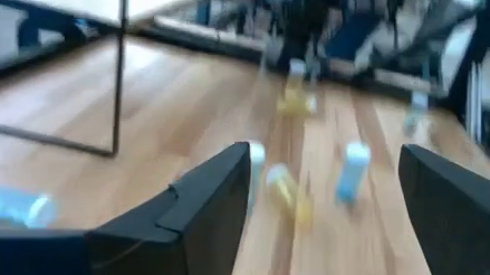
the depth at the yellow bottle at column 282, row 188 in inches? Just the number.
15.0
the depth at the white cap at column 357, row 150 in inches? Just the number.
15.3
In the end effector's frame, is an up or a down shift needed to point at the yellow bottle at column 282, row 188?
down
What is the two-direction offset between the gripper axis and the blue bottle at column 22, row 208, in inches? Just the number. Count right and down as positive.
-8.5, 4.4
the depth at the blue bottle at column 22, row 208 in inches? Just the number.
10.4
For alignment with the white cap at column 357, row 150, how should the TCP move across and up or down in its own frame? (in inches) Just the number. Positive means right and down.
2.0, 5.1
